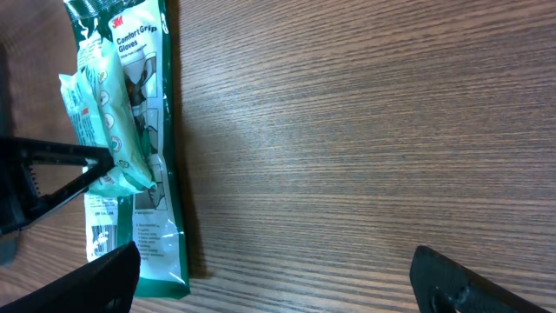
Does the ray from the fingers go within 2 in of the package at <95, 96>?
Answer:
No.
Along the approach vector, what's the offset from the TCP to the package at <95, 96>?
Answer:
About 16.2 cm.
